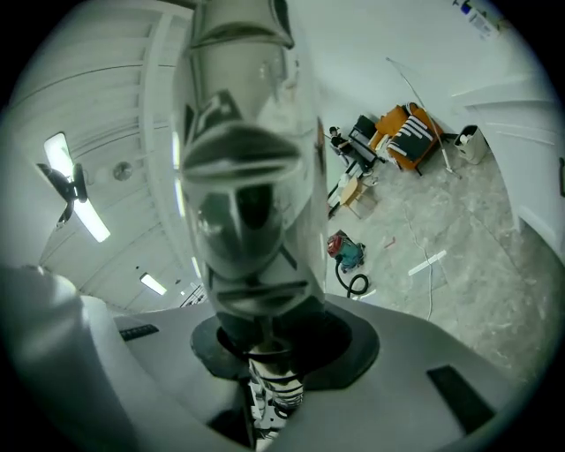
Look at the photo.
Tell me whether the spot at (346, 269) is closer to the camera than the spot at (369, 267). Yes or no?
no

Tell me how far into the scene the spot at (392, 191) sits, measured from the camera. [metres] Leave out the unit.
1.63

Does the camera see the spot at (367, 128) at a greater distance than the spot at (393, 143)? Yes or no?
yes

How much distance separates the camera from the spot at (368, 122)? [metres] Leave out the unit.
2.23

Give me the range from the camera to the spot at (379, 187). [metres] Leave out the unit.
2.12

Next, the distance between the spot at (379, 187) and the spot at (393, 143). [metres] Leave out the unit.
1.19

